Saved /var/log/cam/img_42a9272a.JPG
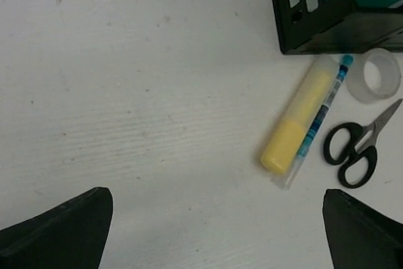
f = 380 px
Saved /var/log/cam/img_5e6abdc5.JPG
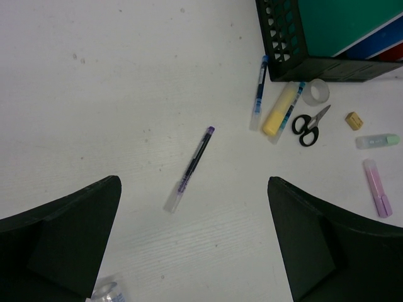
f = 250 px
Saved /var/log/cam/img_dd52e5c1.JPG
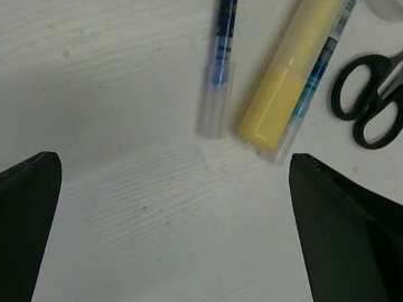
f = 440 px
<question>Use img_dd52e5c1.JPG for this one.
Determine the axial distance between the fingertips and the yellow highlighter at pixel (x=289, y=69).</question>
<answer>8.9 centimeters</answer>
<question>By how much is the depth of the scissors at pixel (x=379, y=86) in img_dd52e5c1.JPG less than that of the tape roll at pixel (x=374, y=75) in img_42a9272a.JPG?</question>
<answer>8.2 centimeters</answer>
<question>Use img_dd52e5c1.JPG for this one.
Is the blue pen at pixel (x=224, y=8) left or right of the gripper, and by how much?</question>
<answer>right: 2.4 centimeters</answer>
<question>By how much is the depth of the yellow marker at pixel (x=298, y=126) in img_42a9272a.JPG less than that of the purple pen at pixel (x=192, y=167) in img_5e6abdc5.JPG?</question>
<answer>5.5 centimeters</answer>
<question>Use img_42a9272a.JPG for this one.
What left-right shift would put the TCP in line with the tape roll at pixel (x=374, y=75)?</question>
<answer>right: 14.1 centimeters</answer>
